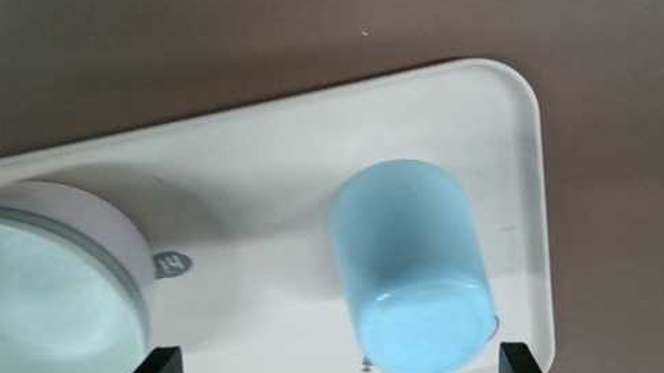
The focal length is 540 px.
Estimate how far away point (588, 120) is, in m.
0.277
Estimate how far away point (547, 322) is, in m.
0.326
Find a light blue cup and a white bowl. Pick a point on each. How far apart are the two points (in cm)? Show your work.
Light blue cup: pixel (402, 227), depth ≈ 22.3 cm
White bowl: pixel (44, 270), depth ≈ 25.2 cm
Difference in the image plane ≈ 17.1 cm
Depth difference = 25.2 - 22.3 = 2.9 cm
Straight-line distance = sqrt(difference in the image plane^2 + depth difference^2) = sqrt(17.1^2 + 2.9^2) = 17.3 cm
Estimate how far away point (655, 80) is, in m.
0.273
